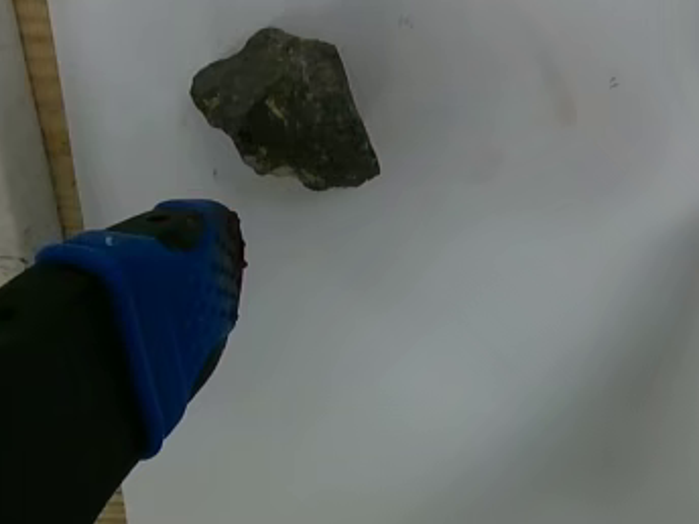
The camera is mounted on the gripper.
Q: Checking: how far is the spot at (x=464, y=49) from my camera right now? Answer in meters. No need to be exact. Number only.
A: 0.12
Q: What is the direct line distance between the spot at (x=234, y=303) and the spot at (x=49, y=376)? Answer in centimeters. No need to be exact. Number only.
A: 4
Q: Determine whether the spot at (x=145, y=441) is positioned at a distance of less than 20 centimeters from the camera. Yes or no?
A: Yes.
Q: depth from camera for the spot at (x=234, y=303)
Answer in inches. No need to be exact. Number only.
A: 5
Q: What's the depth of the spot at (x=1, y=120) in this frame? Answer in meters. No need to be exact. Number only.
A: 0.12
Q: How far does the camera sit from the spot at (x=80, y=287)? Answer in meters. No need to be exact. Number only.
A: 0.09
